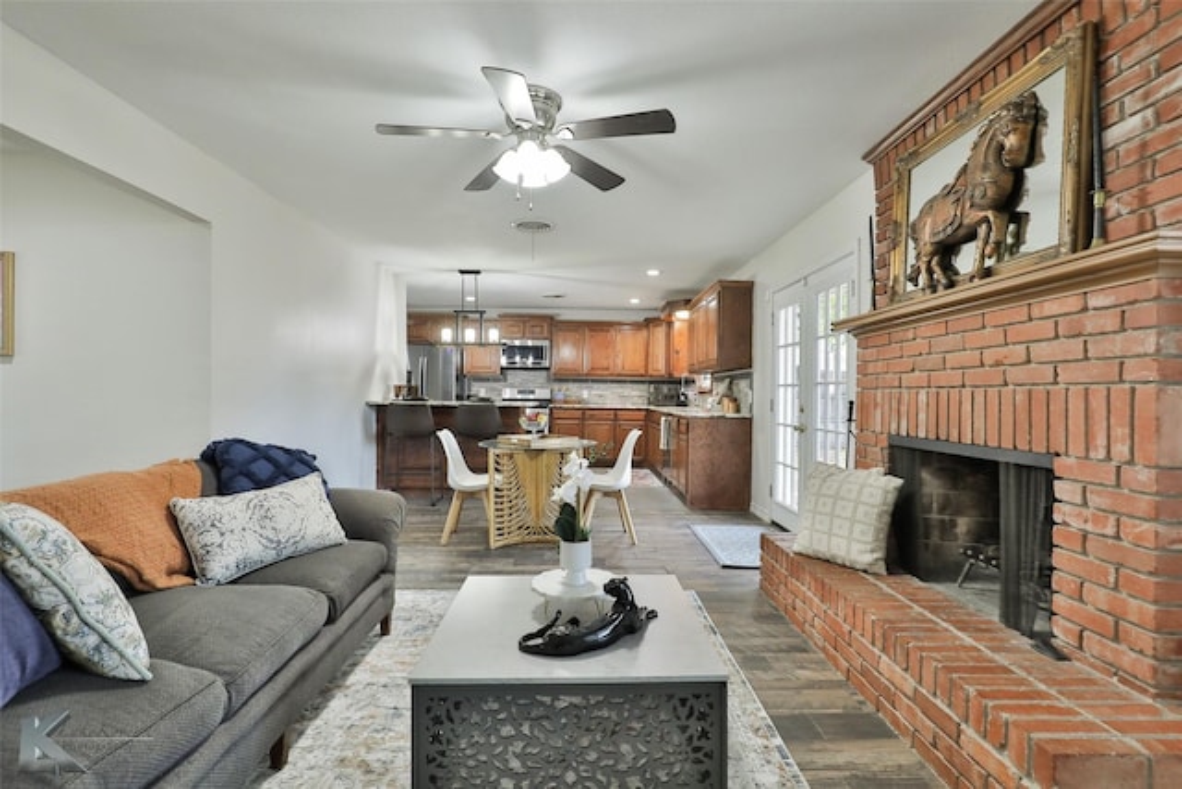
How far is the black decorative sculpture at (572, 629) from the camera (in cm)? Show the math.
Edges: (520, 651), (630, 586)
True size ≈ 35.0 cm
Size in pixels = √((630 - 520)² + (651 - 586)²) = 128 px
Focal length ≈ 580 px
Depth = focal length · true size / size in pixels = 580 · 35.0 / 128 = 158.6 cm
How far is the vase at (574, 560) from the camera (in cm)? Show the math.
Edges: (576, 541), (576, 586)
True size ≈ 14.7 cm
Size in pixels = 586 - 541 = 45 px
Depth = focal length · true size / size in pixels = 580 · 14.7 / 45 = 189.5 cm
